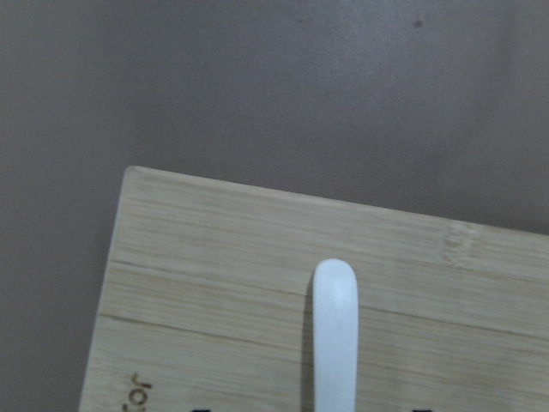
Measured from the camera, the spot at pixel x=476, y=114 is 7.2 inches away.
Measured from the camera, the spot at pixel x=426, y=235 is 6.5 inches away.
Measured from the camera, the spot at pixel x=441, y=232 is 6.5 inches away.
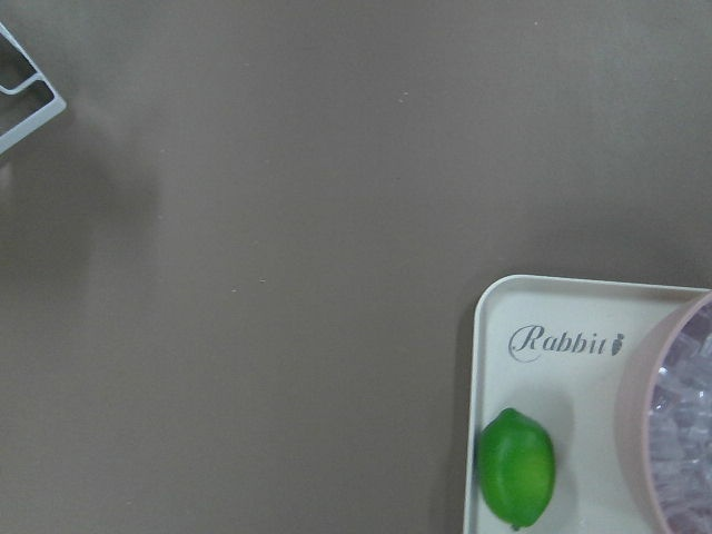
Measured from the camera, the spot at pixel x=3, y=482 is 13.8 inches away.
Measured from the camera, the spot at pixel x=453, y=161 is 16.0 inches away.
Measured from the camera, the spot at pixel x=298, y=344 is 14.8 inches away.
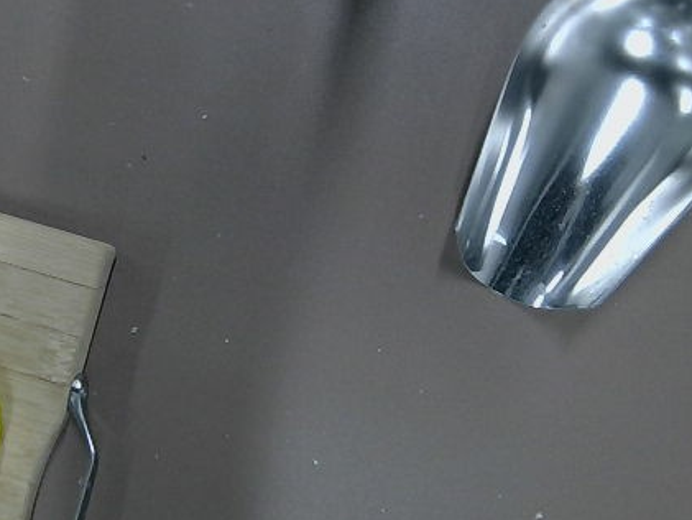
Measured from the camera, the spot at pixel x=497, y=445 is 13.8 inches away.
Measured from the camera, the spot at pixel x=502, y=369 is 13.8 inches away.
Measured from the camera, the spot at pixel x=608, y=236 is 12.9 inches away.
